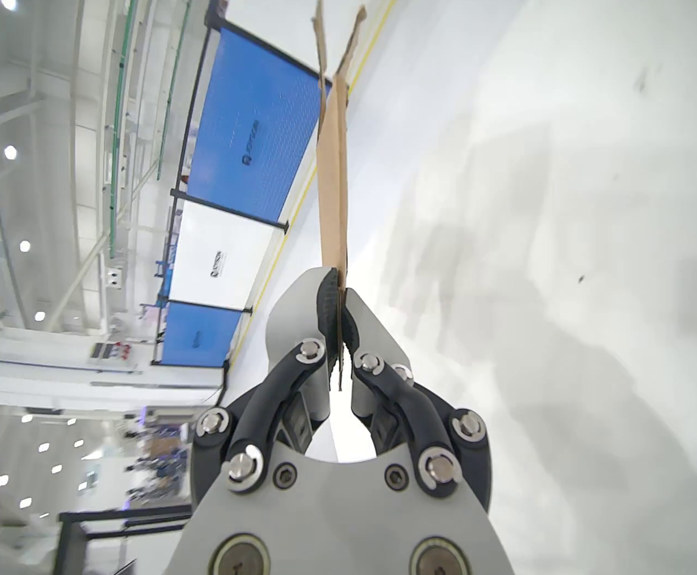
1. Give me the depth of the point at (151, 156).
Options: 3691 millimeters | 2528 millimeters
3691 millimeters
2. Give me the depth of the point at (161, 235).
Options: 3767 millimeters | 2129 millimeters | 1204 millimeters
3767 millimeters
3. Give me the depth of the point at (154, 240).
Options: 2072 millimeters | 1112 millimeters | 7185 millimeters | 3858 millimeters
3858 millimeters
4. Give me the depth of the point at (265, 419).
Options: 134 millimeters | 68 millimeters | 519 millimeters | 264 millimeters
68 millimeters
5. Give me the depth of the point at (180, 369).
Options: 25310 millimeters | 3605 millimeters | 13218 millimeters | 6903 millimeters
3605 millimeters
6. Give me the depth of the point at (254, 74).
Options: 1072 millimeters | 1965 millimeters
1965 millimeters
